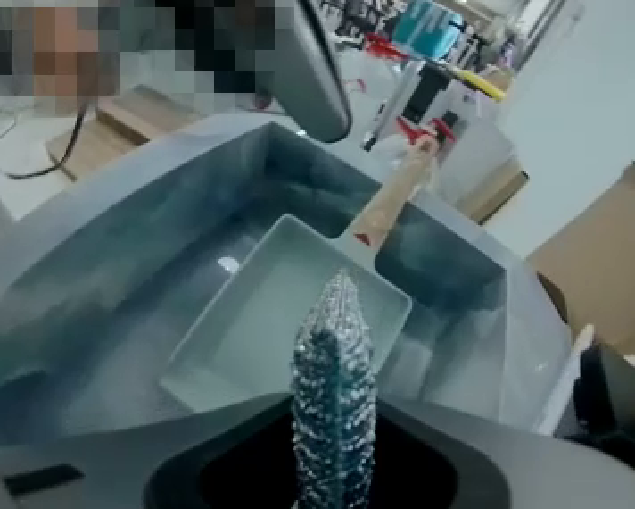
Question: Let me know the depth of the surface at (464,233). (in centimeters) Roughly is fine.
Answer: 29 cm

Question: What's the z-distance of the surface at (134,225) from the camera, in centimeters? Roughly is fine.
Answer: 21 cm

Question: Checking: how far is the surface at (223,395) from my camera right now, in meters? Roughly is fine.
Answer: 0.22 m

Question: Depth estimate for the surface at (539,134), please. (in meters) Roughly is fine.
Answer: 0.72 m

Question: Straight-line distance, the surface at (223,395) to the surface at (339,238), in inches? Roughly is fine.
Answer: 7 in

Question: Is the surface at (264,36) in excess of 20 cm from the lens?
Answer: no

